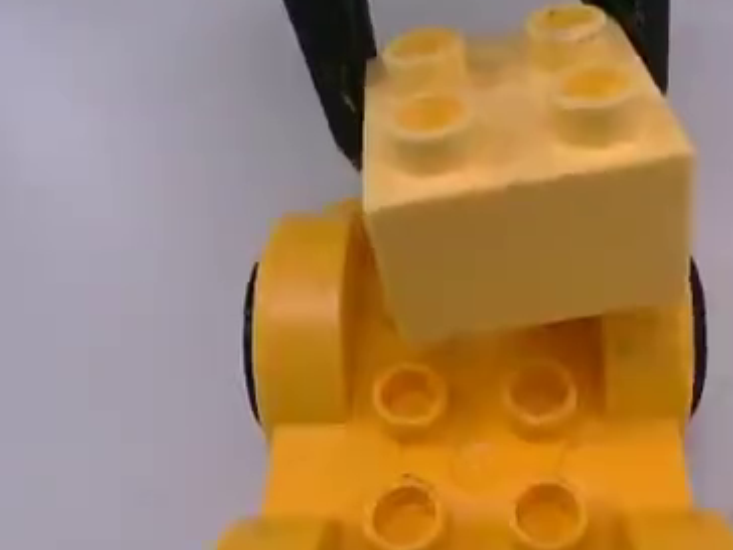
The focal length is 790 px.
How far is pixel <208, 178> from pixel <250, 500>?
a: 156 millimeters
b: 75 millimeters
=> b: 75 millimeters
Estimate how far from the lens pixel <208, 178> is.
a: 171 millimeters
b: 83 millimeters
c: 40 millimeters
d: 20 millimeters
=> a: 171 millimeters
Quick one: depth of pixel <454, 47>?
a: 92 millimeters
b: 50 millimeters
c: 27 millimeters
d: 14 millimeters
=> a: 92 millimeters
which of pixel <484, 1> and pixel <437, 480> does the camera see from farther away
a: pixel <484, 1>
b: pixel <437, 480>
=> a: pixel <484, 1>
